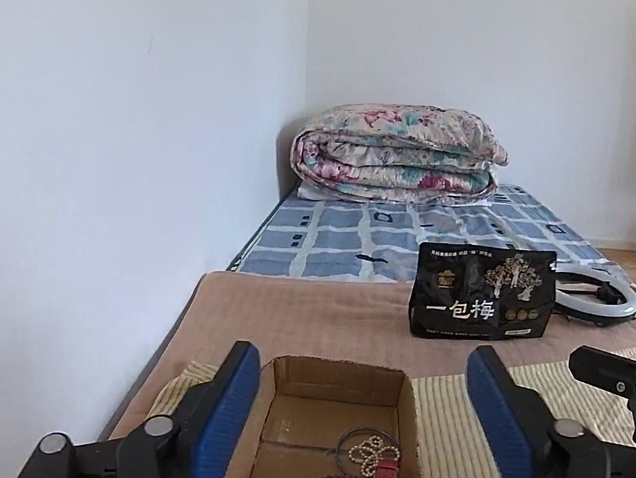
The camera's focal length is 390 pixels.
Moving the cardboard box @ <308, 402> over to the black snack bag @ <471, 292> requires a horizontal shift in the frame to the right.
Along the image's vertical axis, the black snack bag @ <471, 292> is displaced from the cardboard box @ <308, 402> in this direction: up.
